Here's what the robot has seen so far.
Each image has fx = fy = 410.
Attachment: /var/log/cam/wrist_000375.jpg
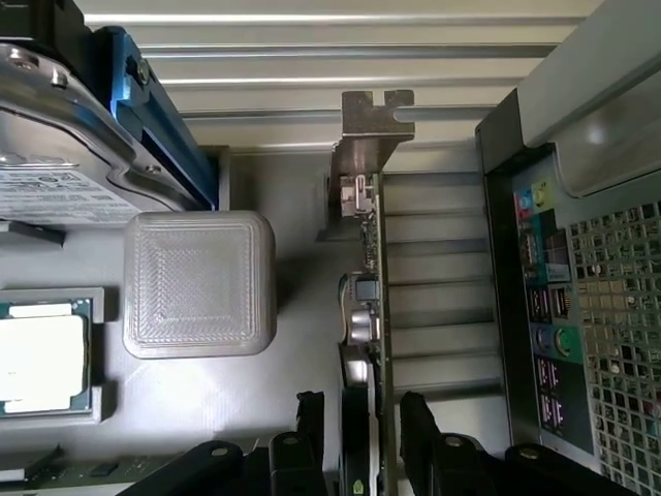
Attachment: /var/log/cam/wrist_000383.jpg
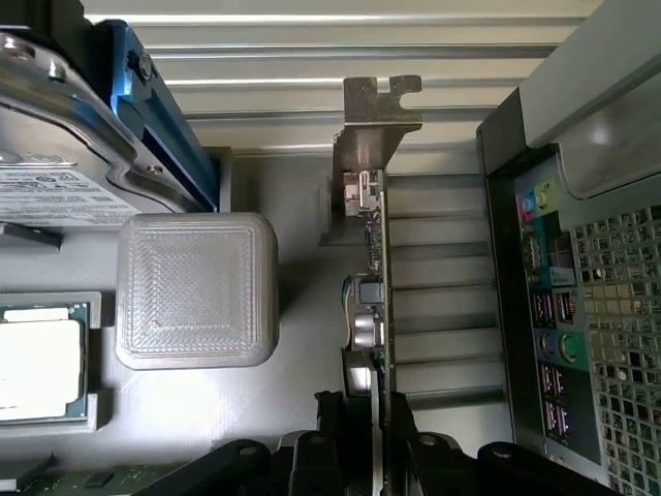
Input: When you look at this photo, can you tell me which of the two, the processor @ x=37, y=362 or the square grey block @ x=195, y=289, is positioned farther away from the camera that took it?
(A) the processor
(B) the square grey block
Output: (A) the processor
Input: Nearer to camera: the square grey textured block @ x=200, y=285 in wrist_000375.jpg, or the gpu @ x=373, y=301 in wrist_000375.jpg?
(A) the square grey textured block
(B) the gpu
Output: (A) the square grey textured block
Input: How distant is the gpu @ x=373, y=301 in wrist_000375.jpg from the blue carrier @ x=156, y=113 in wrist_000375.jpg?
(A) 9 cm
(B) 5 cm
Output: (A) 9 cm
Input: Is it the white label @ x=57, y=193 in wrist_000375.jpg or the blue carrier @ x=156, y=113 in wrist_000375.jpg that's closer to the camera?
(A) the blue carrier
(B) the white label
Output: (A) the blue carrier
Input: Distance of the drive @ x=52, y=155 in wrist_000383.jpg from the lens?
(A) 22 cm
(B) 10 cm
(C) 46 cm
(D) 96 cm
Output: (B) 10 cm
